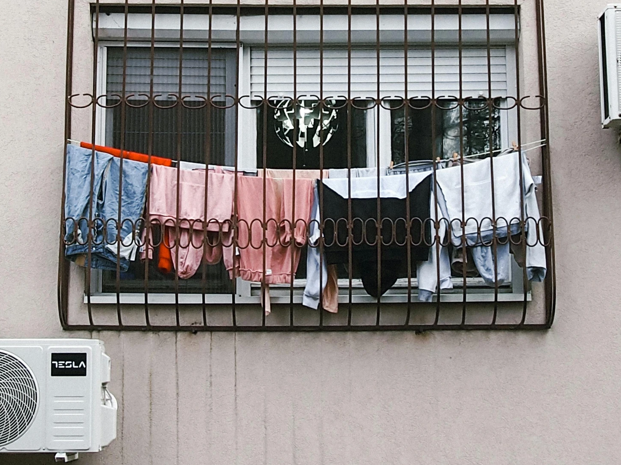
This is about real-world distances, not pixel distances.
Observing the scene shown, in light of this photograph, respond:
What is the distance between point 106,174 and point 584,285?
2389 millimetres

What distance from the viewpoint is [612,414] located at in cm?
452

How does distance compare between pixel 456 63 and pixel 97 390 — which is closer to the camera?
pixel 97 390

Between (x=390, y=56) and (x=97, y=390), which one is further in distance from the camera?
(x=390, y=56)

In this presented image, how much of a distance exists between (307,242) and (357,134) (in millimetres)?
703

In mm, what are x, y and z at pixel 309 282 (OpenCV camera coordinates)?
(-4, 243, 4571)

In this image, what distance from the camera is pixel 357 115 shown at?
495 cm

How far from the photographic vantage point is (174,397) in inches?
181

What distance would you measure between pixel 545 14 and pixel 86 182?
96.2 inches

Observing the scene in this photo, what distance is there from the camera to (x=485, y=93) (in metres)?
4.92

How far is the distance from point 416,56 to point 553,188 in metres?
1.01

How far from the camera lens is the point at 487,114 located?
488cm

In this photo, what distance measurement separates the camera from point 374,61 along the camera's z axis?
4.98m

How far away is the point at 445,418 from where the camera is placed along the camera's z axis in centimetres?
454

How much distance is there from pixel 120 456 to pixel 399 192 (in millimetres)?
1844

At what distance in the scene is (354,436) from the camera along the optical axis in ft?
14.9

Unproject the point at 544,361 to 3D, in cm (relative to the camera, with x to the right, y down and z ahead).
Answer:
(114, 63, 457)

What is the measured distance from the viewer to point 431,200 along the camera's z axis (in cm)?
459

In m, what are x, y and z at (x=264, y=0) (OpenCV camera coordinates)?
(-0.23, -1.18, 4.81)

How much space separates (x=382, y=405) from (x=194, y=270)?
1121 mm
